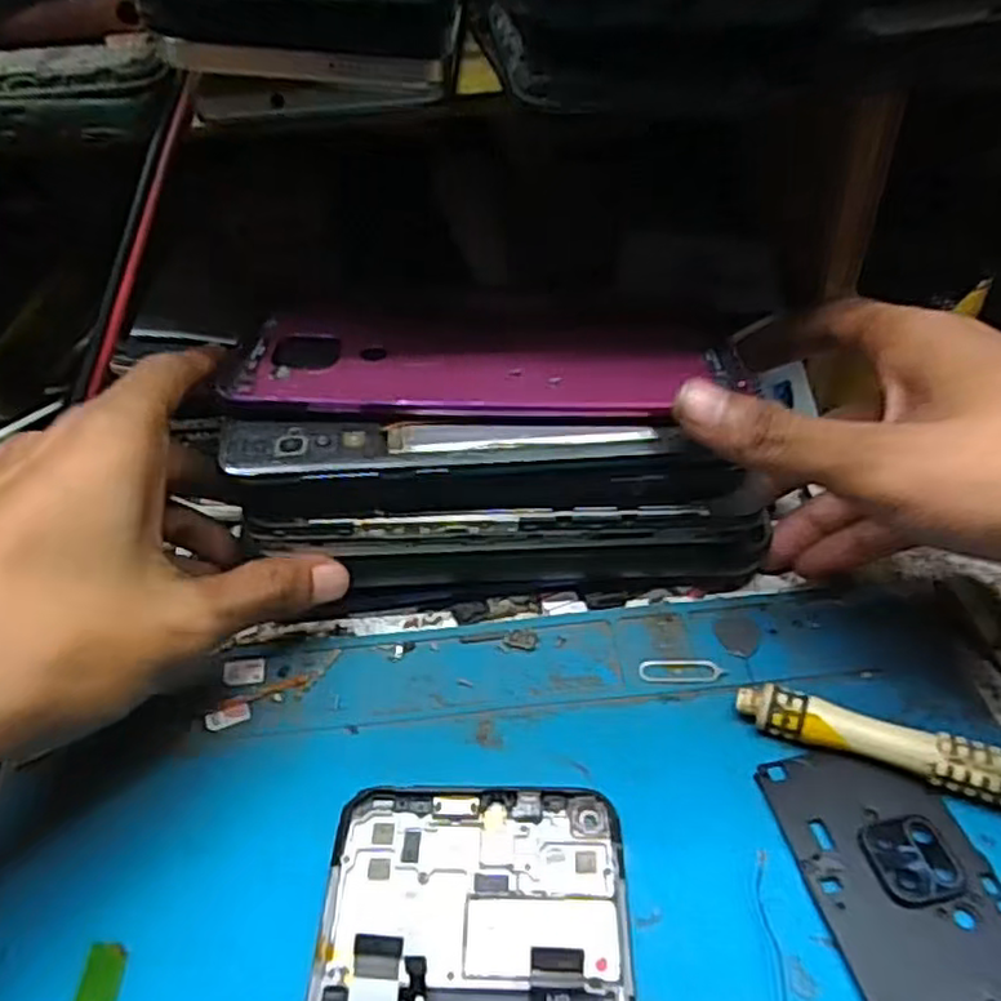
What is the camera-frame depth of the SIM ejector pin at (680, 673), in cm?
24.8
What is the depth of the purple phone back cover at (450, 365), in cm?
26.3
